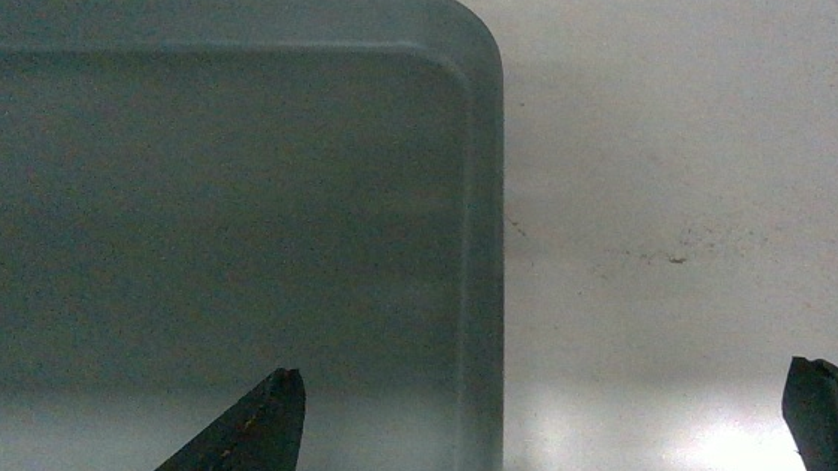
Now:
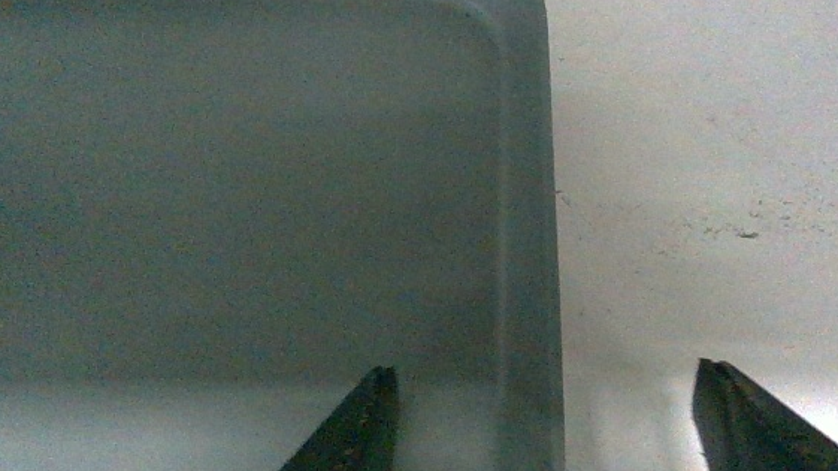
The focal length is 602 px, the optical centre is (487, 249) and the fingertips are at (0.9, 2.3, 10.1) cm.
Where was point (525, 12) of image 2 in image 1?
[484, 64]
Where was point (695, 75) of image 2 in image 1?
[639, 118]
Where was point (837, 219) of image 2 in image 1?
[755, 245]
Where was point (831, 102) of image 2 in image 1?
[756, 141]
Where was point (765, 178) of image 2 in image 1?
[695, 210]
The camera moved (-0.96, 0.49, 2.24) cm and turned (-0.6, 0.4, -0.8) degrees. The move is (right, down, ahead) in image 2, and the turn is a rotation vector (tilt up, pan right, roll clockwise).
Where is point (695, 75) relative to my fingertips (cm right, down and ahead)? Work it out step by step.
Match in image 1: (639, 118)
Lens distortion: small
With the camera's turn undone = (639, 118) rotated by (0.6, -0.4, 0.8) degrees = (637, 114)
Disparity in x = 637 - 695 = -58 px
Pixels from centre = 637 - 487 = 150 px
Depth = (focal length · move right - pixels from centre · move ahead) / disparity = (602 · (-0.96) - 150 · 2.24) / (-58) = (-577.92 - 336) / (-58) = -913.92 / (-58) = 15.8 cm
Right of the camera = (x - centre x) · depth / focal length = (695 - 487) · 15.8 / 602 = 5.5 cm
Down from the camera = (y - centre y) · depth / focal length = (75 - 249) · 15.8 / 602 = -4.6 cm
From the fingertips = (right, down, depth) - fingertips = (5.5, -4.6, 15.8) - (0.9, 2.3, 10.1) = (4.6, -6.9, 5.7) cm
Would the fingertips close on that exact spot? no
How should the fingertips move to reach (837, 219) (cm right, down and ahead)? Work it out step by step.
Match in image 1: (755, 245)
Lens distortion: small
With the camera's turn undone = (755, 245) rotated by (0.6, -0.4, 0.8) degrees = (750, 242)
Disparity in x = 750 - 837 = -87 px
Pixels from centre = 750 - 487 = 263 px
Depth = (focal length · move right - pixels from centre · move ahead) / disparity = (602 · (-0.96) - 263 · 2.24) / (-87) = (-577.92 - 589.12) / (-87) = -1167.04 / (-87) = 13.4 cm
Right of the camera = (x - centre x) · depth / focal length = (837 - 487) · 13.4 / 602 = 7.8 cm
Down from the camera = (y - centre y) · depth / focal length = (219 - 249) · 13.4 / 602 = -0.7 cm
From the fingertips = (right, down, depth) - fingertips = (7.8, -0.7, 13.4) - (0.9, 2.3, 10.1) = (6.9, -3.0, 3.3) cm
Would the fingertips close on that exact spot? no
